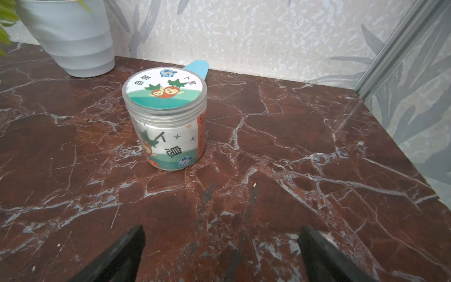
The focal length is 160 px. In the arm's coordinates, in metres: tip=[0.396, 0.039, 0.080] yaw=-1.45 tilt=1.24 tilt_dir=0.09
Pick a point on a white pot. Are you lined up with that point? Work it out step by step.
White pot: pixel (71, 31)
Where the gripper would land if it went straight down: (212, 259)
Gap right in the picture ≈ -0.236 m
Gap up in the picture ≈ 0.271 m
Picture right, in the arm's axes = (cos(yaw), sin(yaw)) = (cos(-1.45), sin(-1.45)) = (0.121, -0.993)
Picture up, in the arm's axes = (-sin(yaw), cos(yaw)) = (0.993, 0.121)
Move = gap right * picture right + gap up * picture up = -0.236 * (0.121, -0.993) + 0.271 * (0.993, 0.121) = (0.241, 0.267) m
Goal = tip + move = (0.396, 0.039) + (0.241, 0.267) = (0.637, 0.306) m
Distance to move = sqrt(0.241^2 + 0.267^2) = 0.360 m
Lined up (within 0.02 m)? 0.360 >= 0.02, so no
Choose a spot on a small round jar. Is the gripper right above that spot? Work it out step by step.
Small round jar: pixel (163, 93)
Where the gripper would land if it went straight down: (212, 259)
Gap right in the picture ≈ -0.054 m
Gap up in the picture ≈ 0.110 m
Picture right, in the arm's axes = (cos(yaw), sin(yaw)) = (cos(-1.45), sin(-1.45)) = (0.121, -0.993)
Picture up, in the arm's axes = (-sin(yaw), cos(yaw)) = (0.993, 0.121)
Move = gap right * picture right + gap up * picture up = -0.054 * (0.121, -0.993) + 0.110 * (0.993, 0.121) = (0.103, 0.067) m
Goal = tip + move = (0.396, 0.039) + (0.103, 0.067) = (0.499, 0.106) m
Distance to move = sqrt(0.103^2 + 0.067^2) = 0.123 m
Lined up (within 0.02 m)? 0.123 >= 0.02, so no
